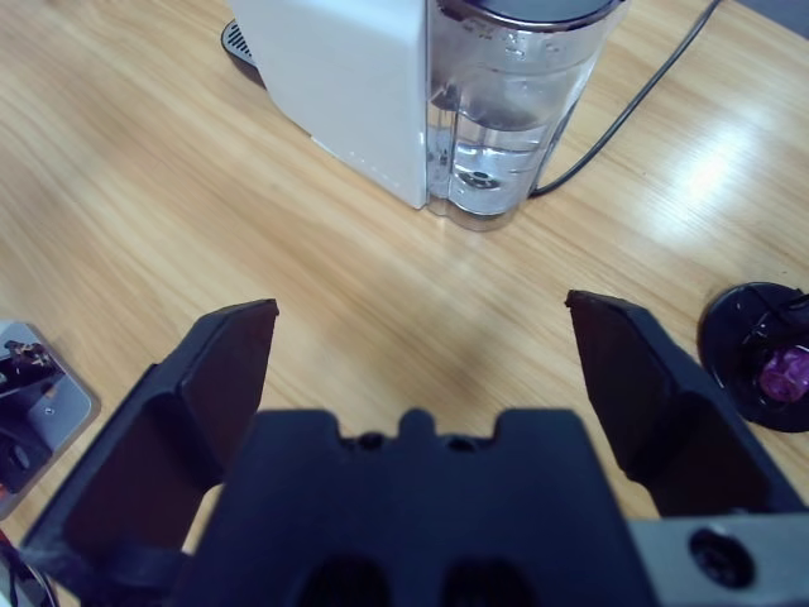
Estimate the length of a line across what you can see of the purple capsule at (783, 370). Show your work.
True span ~ 3.4 cm
Edge pixels: (783, 350), (783, 402)
Apparent span = 402 - 350 = 52 px
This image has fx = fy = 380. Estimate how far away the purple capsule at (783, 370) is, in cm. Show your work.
Depth = focal length * true span / apparent span = 380 * 3.4 / 52 = 24.8 cm
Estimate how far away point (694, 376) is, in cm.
7.5
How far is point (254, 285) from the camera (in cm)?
30.1
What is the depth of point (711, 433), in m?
0.07
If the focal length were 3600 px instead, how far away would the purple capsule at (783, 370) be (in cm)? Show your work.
Depth = focal length * true span / apparent span = 3600 * 3.4 / 52 = 235.4 cm
